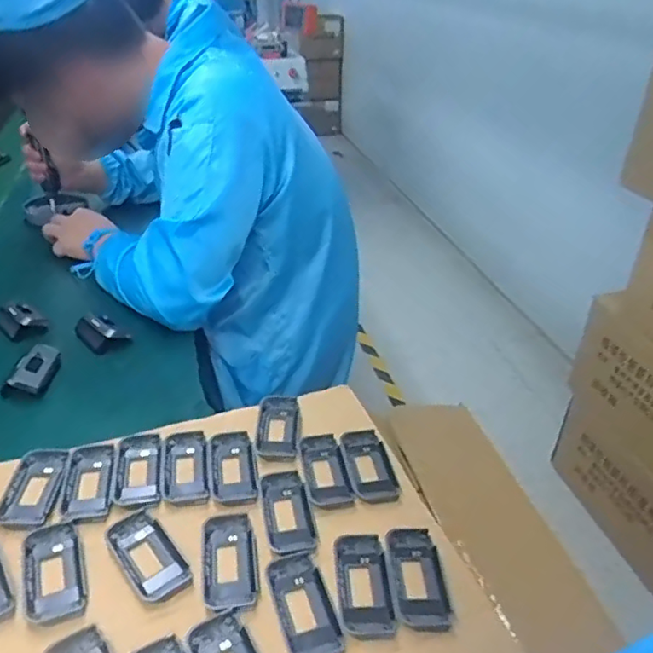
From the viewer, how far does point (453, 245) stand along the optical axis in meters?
2.331

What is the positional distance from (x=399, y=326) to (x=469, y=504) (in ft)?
3.706

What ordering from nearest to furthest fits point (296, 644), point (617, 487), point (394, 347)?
1. point (296, 644)
2. point (617, 487)
3. point (394, 347)

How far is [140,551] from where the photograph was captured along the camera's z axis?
0.422 meters

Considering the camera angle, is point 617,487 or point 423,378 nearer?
point 617,487

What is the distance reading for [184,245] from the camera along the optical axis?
0.717m

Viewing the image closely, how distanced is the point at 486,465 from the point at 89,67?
2.804 ft

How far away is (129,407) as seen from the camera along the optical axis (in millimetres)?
665

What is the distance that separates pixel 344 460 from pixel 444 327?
1.558m

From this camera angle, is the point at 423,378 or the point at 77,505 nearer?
the point at 77,505

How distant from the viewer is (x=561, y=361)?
1861 mm

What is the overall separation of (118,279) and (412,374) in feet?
4.557

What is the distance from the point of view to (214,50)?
33.25 inches

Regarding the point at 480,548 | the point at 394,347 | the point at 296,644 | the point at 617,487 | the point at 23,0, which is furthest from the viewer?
the point at 394,347

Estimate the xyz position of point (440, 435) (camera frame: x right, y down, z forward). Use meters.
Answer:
(0.186, 0.177, 0.933)

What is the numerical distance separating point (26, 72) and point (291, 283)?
0.472m

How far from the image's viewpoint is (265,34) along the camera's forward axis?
2223 mm

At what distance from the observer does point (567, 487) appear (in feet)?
4.829

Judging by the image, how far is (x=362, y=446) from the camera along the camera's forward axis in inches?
20.28

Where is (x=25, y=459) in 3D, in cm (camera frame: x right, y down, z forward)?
(-25.2, 11.1, 47.9)

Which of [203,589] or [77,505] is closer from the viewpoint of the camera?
[203,589]

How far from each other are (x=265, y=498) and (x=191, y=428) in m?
0.104

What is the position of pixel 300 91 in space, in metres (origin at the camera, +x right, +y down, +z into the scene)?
(-0.103, -0.929, 2.264)
